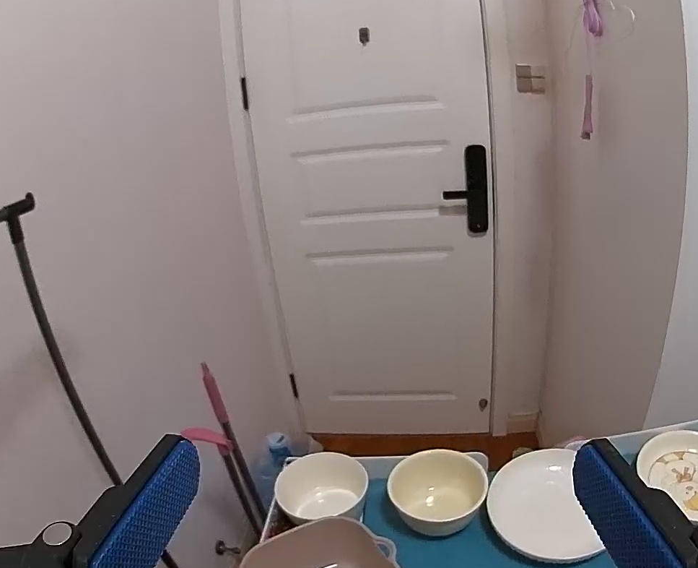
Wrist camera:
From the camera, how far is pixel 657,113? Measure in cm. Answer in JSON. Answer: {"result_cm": 51.5}
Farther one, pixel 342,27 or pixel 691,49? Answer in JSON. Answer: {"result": "pixel 342,27"}
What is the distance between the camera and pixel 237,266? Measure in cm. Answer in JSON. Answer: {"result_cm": 130.1}
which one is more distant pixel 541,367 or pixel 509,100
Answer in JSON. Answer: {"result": "pixel 541,367"}
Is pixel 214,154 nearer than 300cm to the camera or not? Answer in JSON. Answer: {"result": true}
